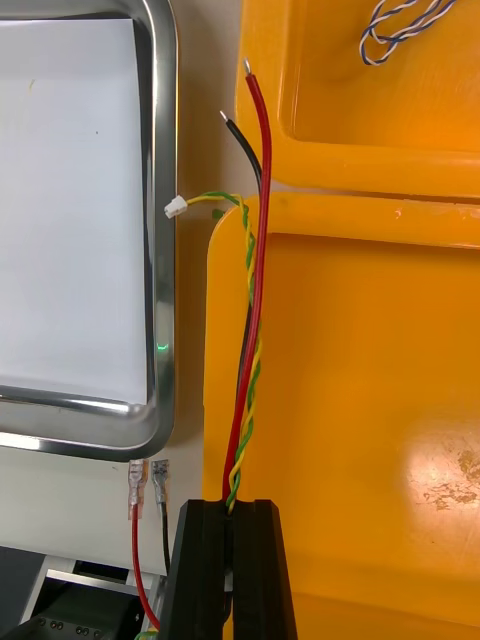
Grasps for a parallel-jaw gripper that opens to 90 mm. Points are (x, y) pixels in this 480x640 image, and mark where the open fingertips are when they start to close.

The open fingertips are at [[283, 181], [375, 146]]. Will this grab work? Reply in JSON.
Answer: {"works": false, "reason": "misses"}

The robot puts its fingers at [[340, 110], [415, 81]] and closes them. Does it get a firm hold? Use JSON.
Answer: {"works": false, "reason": "slips"}

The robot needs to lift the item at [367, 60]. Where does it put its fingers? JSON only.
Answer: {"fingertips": [[329, 63], [406, 32]]}

